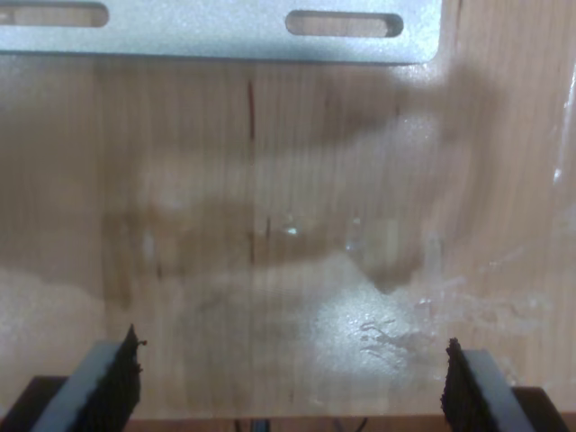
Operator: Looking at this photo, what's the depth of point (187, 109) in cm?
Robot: 15.0 cm.
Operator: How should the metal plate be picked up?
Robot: Grip it firmly by its edge and lift it straight up off the surface.
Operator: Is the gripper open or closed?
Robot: Open
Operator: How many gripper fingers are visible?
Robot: Two gripper fingers are visible.
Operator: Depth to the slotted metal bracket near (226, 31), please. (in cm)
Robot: 14.2 cm.
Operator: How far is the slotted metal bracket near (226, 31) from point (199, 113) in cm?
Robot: 2.3 cm.
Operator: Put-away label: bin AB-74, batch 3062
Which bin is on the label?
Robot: The label says bin AB-74.
